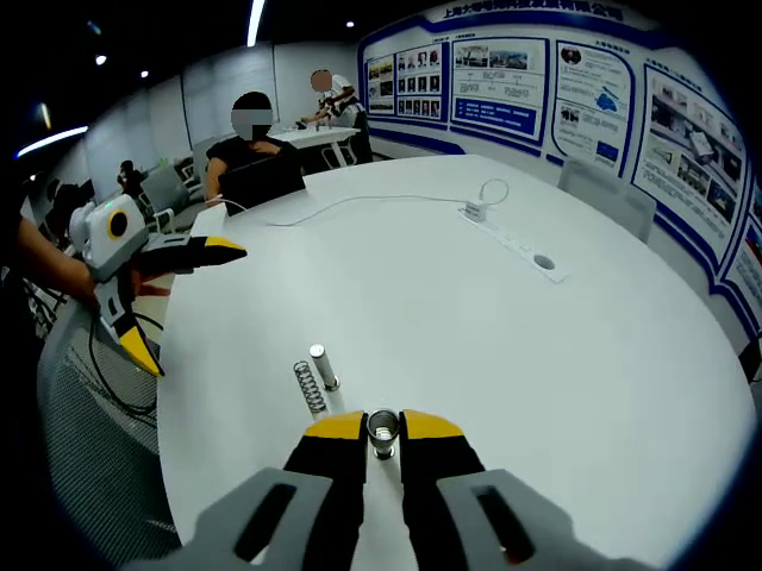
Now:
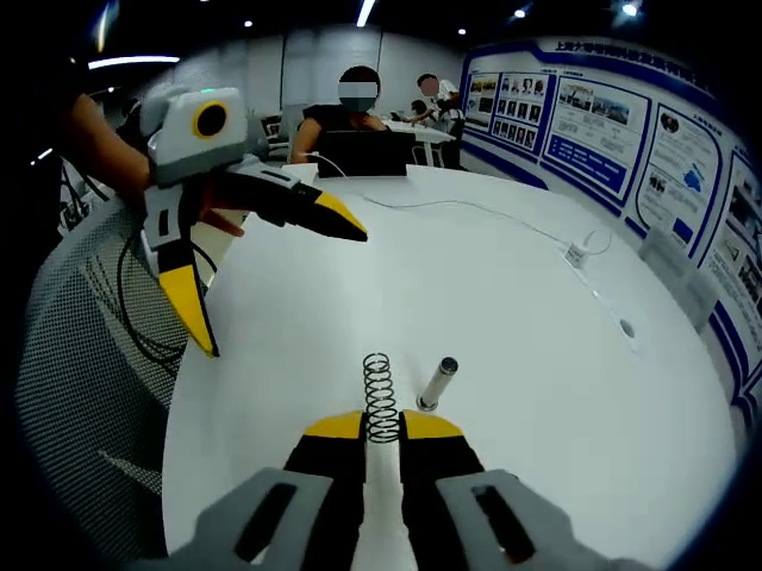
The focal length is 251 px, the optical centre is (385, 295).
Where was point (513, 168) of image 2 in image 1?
[426, 140]
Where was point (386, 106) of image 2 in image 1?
[290, 117]
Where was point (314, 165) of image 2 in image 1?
[222, 206]
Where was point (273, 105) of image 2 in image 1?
[183, 147]
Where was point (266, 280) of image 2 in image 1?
[199, 324]
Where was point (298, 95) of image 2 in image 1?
[205, 130]
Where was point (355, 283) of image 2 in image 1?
[264, 305]
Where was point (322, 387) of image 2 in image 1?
[252, 393]
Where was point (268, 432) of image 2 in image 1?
[224, 438]
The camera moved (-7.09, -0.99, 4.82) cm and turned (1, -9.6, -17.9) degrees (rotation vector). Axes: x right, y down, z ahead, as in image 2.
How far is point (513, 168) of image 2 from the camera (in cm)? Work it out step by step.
Same point in image 1: (426, 140)
Lens distortion: too large to triangulate
Depth by eye ≈ 260.9 cm
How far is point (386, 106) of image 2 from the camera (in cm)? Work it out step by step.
Same point in image 1: (290, 117)
Lens distortion: too large to triangulate
Depth by eye ≈ 348.1 cm
